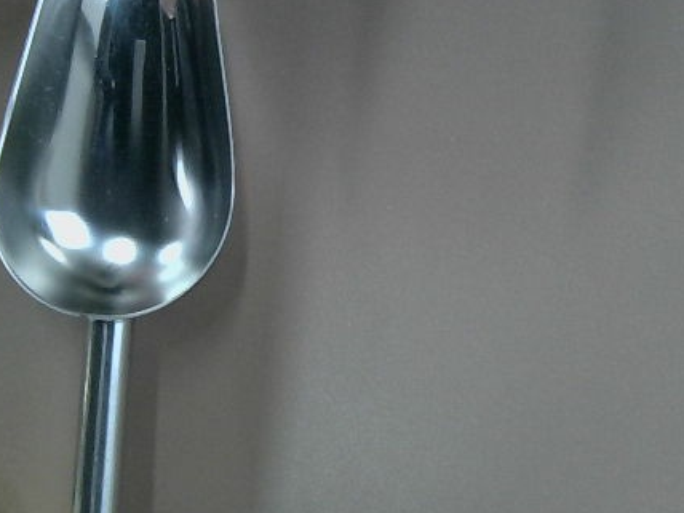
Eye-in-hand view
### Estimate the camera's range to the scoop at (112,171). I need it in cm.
~29.9 cm

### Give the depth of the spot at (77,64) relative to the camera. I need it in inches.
~11.7 in

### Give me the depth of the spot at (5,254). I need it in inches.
~11.5 in

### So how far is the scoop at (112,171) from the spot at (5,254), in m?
~0.052 m

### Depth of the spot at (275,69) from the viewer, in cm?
~31.8 cm

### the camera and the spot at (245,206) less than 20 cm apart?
nope

